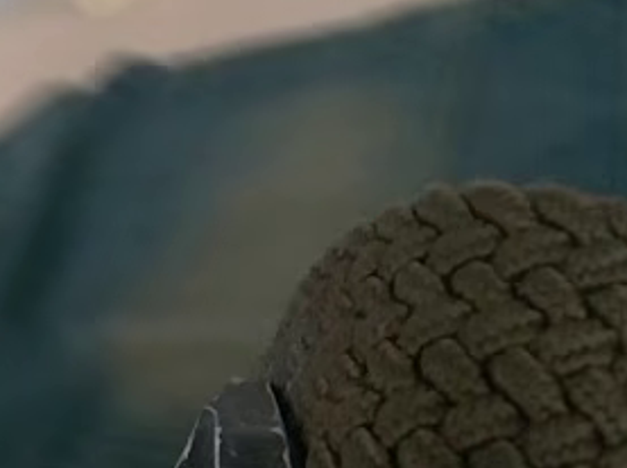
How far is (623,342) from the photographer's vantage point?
0.218 feet

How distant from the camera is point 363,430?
0.218 feet

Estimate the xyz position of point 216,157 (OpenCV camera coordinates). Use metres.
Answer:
(-0.037, -0.028, 0.343)

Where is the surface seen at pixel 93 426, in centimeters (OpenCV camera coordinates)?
(-6.6, 5.9, 26.1)

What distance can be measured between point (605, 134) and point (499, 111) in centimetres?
3.8

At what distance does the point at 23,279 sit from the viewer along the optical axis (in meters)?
0.343

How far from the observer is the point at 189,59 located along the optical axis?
0.402 metres

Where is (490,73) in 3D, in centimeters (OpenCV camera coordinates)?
(5.7, -5.1, 30.2)

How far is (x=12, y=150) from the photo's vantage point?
0.435 metres

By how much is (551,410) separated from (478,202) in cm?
2.1

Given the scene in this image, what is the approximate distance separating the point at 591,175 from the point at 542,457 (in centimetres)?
20.0

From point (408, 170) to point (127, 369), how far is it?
108 millimetres

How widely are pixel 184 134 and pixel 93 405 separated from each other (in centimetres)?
13.5

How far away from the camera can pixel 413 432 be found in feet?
0.210

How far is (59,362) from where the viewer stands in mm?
291

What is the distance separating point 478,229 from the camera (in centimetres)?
7.5

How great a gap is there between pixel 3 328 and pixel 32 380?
41 mm

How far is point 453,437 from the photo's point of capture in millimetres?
63
